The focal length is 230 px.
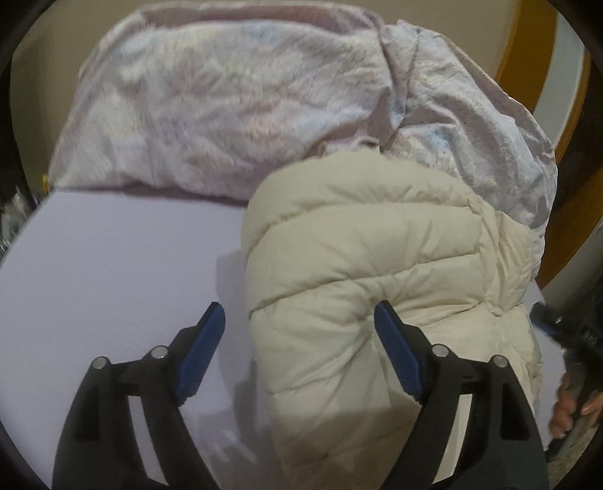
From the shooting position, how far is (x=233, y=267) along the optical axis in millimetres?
229

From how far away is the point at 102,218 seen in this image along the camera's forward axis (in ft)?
0.716

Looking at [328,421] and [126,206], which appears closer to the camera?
[328,421]

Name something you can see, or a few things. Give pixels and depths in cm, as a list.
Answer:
- lavender bed sheet (113, 271): 18.2 cm
- crumpled pale floral duvet (264, 113): 23.3 cm
- cream puffy quilted jacket (381, 271): 12.2 cm

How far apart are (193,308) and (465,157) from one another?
1.348 ft

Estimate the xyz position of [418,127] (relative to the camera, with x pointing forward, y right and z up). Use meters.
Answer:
(0.280, 0.177, 0.176)

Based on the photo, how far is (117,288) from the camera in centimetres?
17.2

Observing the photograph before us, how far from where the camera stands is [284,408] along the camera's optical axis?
0.097m

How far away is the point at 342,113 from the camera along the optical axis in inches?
9.97

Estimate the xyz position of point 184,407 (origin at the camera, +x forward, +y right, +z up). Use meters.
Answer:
(0.128, -0.088, -0.123)

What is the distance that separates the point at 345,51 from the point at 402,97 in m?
0.110

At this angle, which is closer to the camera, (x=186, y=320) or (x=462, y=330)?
(x=462, y=330)

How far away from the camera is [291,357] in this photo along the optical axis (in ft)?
0.343

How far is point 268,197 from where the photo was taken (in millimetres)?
154

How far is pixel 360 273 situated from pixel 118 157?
0.322m

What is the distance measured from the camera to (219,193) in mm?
277

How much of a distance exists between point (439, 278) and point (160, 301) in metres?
0.228

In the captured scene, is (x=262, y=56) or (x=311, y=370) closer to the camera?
(x=311, y=370)
